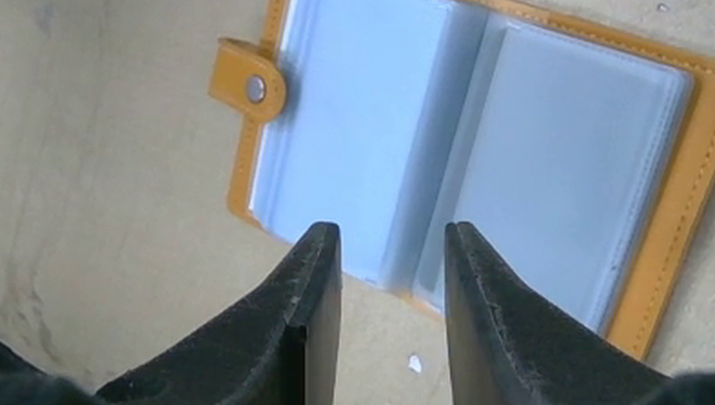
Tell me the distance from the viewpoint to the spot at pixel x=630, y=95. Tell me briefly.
Its depth is about 20.1 cm.
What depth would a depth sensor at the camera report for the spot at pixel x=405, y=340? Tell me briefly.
Looks like 27.0 cm.
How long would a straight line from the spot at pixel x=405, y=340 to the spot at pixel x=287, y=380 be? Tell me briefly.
They're about 18.9 cm apart.
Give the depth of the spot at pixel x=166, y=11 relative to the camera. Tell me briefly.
32.8 cm or so.
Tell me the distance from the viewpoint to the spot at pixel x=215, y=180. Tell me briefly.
The camera is 32.1 cm from the spot at pixel x=215, y=180.
